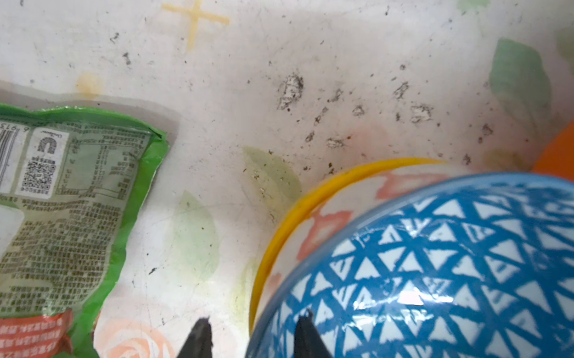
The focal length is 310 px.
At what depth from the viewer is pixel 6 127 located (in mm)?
126

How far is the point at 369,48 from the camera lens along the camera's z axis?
0.530 ft

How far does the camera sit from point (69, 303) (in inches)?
4.74

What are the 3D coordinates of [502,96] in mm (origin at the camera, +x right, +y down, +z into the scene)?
(113, -42, 176)

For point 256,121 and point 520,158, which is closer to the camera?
point 256,121

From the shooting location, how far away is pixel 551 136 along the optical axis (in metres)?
0.183

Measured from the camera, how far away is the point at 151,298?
164 mm

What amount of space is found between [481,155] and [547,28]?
6.9cm

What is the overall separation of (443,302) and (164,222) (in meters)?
0.137

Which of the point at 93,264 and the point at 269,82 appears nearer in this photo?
the point at 93,264

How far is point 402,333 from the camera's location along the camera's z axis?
0.150m

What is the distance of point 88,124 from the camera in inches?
5.43

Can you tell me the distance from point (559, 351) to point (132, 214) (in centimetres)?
17.8

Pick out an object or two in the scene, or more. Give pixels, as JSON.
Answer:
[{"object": "yellow-rimmed bowl", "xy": [285, 225]}]

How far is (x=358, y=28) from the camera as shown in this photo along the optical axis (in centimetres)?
15.9

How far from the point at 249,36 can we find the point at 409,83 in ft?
0.284

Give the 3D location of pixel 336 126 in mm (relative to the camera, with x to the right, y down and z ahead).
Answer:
(25, -26, 165)

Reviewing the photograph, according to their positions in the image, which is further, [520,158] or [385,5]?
[520,158]
